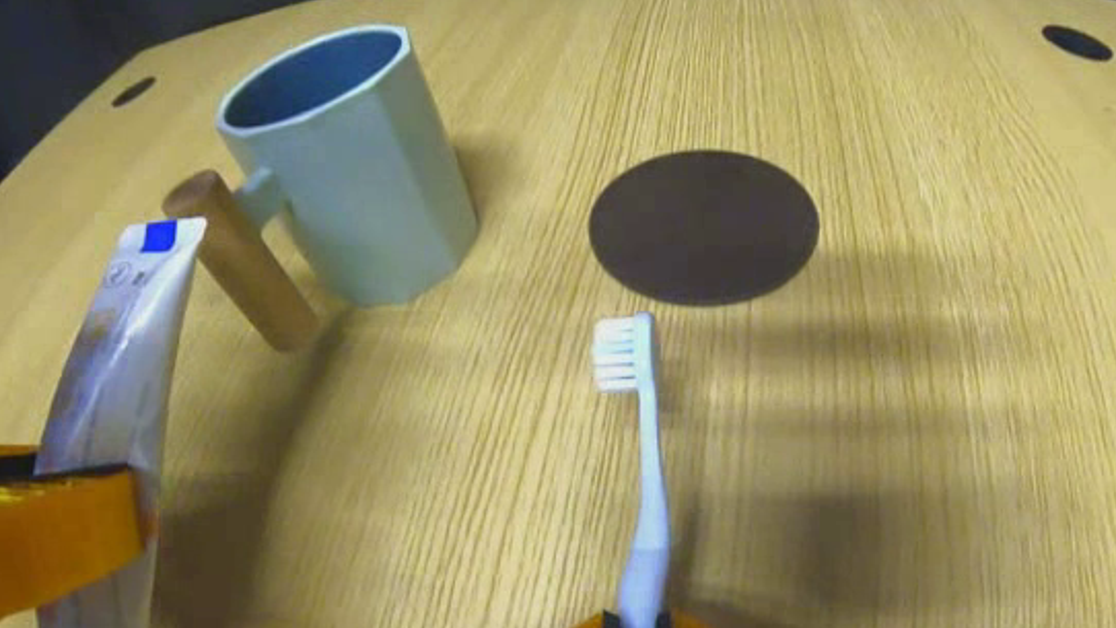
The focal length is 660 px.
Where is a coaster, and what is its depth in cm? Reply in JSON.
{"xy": [705, 227], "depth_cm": 24.4}
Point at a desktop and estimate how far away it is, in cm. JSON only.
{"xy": [1057, 449], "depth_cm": 17.3}
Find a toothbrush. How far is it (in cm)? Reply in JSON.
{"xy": [651, 513], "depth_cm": 15.7}
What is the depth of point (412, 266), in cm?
22.6
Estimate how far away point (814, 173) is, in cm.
26.1
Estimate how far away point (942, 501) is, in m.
0.17
